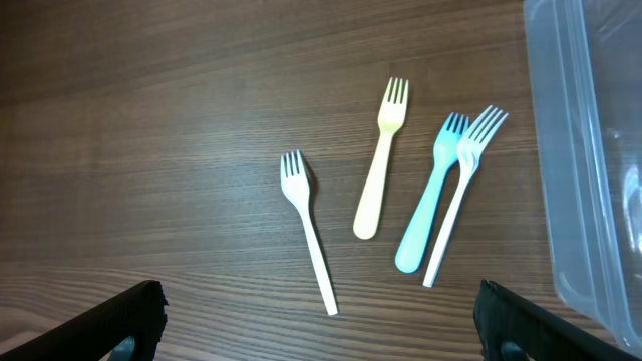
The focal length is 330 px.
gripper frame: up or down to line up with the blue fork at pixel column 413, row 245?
Down.
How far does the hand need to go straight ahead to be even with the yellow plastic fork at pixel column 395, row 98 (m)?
~0.261 m.
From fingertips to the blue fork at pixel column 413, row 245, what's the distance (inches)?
~8.8 in.
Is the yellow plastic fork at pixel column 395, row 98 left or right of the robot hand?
Right.
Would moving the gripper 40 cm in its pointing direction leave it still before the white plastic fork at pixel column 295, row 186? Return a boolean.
False
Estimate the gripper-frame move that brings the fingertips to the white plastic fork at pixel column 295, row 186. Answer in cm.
Left: 2.6 cm, down: 7.6 cm and forward: 22.1 cm.
